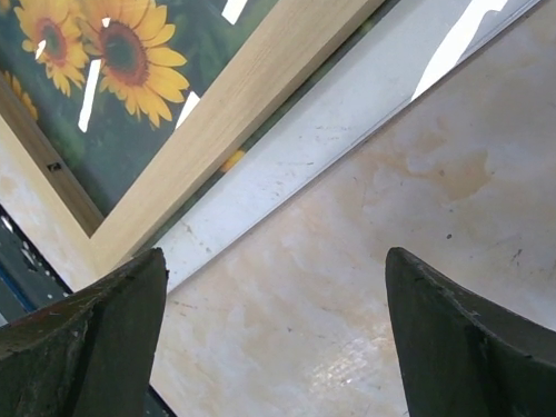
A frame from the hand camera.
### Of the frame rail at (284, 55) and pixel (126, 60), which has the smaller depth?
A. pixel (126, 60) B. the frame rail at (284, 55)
B

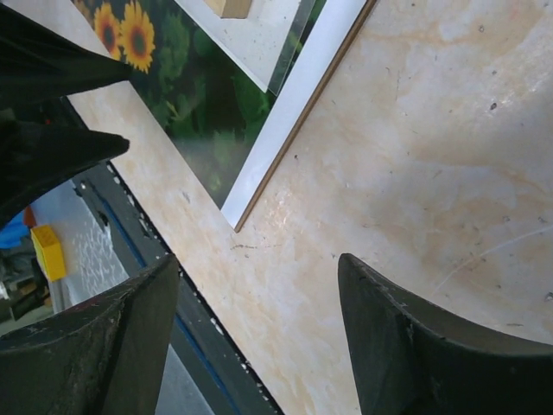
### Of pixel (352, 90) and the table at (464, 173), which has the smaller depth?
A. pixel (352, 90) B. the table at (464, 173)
B

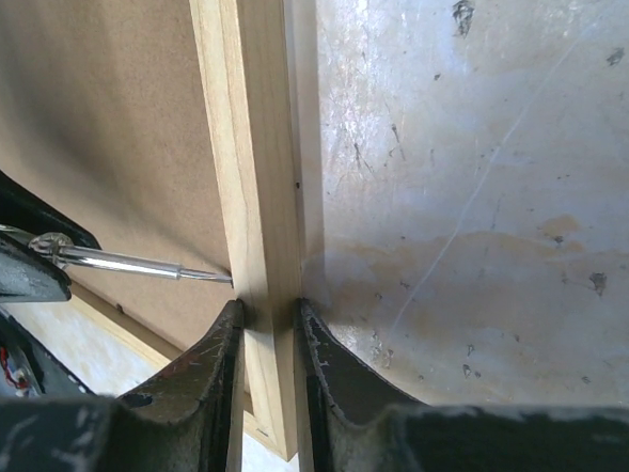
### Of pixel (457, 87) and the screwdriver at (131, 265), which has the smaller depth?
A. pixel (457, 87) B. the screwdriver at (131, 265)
A

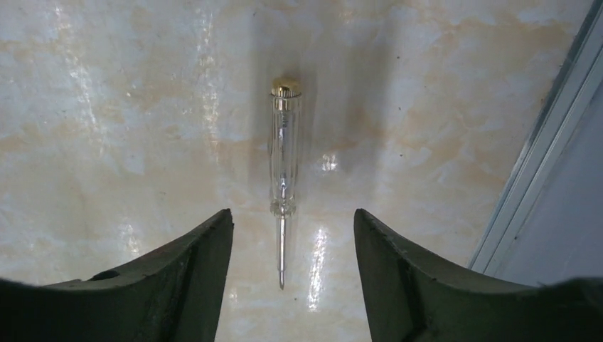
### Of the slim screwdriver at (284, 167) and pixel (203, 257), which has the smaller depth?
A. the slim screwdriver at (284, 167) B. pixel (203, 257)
B

